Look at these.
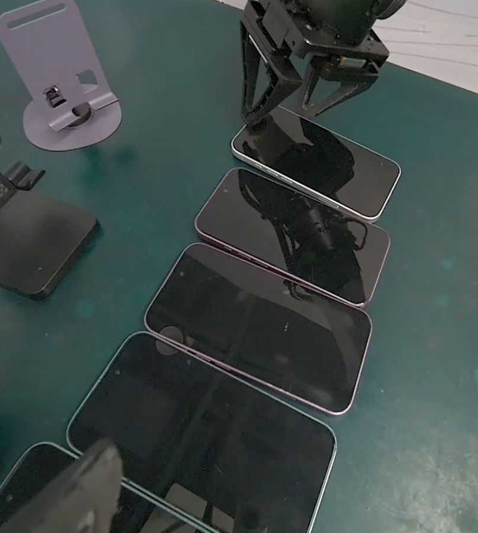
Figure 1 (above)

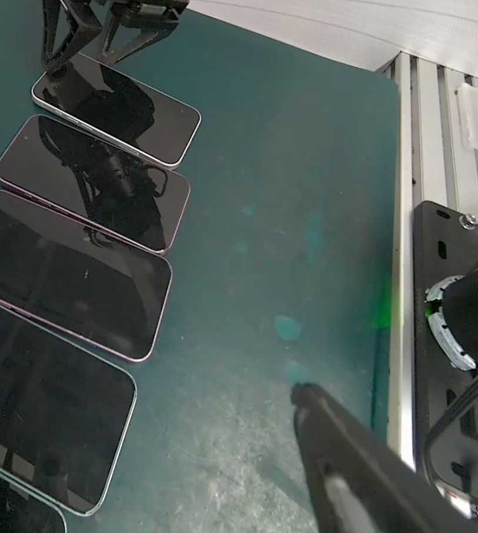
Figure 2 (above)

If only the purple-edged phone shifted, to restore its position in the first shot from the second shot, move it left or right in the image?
right

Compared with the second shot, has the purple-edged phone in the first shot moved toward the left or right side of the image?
right

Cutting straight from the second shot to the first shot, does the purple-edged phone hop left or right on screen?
right

